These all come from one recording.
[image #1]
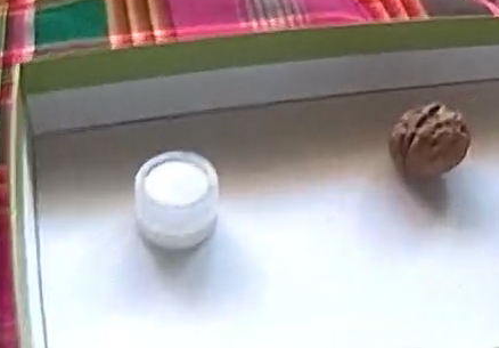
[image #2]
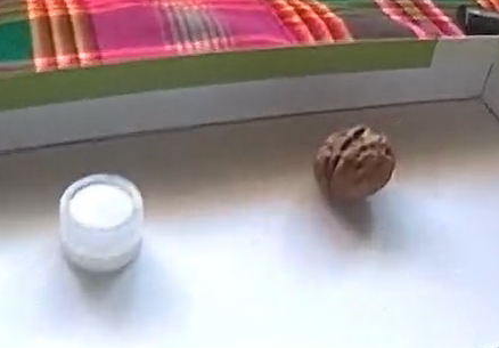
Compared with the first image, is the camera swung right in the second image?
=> Yes.
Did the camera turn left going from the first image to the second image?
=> No.
